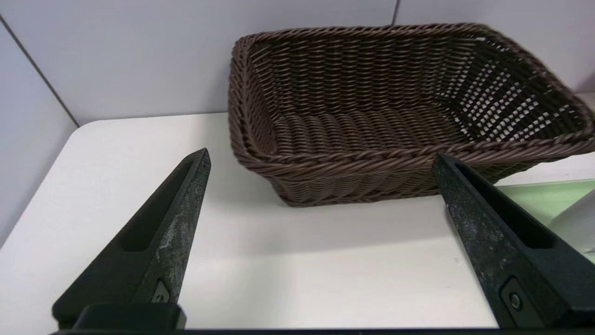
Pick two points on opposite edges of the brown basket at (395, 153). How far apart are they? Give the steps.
True span ≈ 29.5 cm
Opposite edges: (229, 123), (577, 97)
Span in the image = √((577 − 229)² + (123 − 97)²) = 349 px
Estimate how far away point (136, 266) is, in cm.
6.9
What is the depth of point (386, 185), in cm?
27.1
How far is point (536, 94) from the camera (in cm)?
27.9
